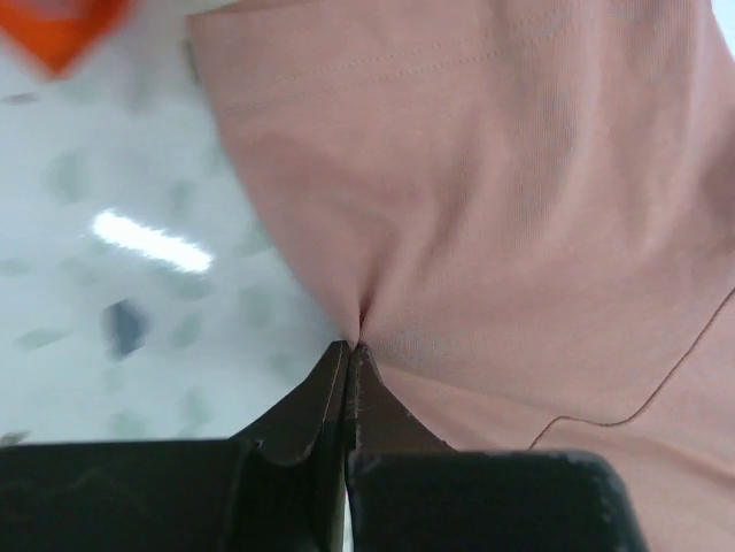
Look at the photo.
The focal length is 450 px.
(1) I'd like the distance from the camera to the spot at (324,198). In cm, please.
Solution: 14.4 centimeters
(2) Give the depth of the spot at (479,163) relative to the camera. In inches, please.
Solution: 5.8 inches
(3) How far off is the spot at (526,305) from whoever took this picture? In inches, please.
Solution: 6.5 inches
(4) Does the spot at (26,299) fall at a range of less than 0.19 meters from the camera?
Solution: Yes
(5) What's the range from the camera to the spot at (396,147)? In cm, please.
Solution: 14.3 centimeters
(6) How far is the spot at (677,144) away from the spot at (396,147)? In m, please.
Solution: 0.100 meters
